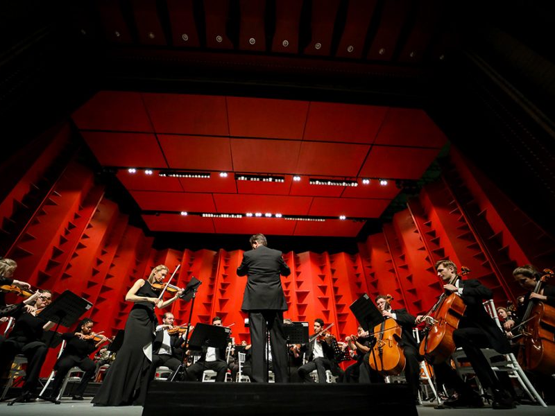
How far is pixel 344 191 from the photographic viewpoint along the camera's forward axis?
7.37 meters

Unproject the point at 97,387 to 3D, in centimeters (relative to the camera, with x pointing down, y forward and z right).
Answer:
(352, 515, -354)

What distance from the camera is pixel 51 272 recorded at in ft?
17.8

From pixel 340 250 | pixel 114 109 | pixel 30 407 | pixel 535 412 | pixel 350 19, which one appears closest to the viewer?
pixel 535 412

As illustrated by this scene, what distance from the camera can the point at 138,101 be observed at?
16.0 feet

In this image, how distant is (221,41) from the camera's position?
411 cm

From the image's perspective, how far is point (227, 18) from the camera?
12.6ft

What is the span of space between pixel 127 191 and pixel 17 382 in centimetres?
451

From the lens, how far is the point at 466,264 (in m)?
5.49

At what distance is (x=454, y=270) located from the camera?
128 inches

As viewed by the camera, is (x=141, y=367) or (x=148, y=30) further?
(x=148, y=30)

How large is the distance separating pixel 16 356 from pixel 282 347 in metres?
3.85

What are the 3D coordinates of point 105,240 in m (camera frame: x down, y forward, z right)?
(0.90, 7.14, -4.69)

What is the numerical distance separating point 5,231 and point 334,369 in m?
6.49

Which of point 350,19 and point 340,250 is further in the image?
point 340,250

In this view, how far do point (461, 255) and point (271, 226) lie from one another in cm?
519

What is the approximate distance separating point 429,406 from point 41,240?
6.99m

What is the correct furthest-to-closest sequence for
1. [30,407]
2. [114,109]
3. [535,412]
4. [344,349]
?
[344,349]
[114,109]
[30,407]
[535,412]

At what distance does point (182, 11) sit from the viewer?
3745 mm

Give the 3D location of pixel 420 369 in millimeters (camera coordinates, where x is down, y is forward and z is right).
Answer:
(2256, 3830, 1987)

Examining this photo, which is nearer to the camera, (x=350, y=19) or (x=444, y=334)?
(x=444, y=334)

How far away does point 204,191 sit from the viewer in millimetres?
7274

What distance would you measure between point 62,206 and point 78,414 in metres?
5.45
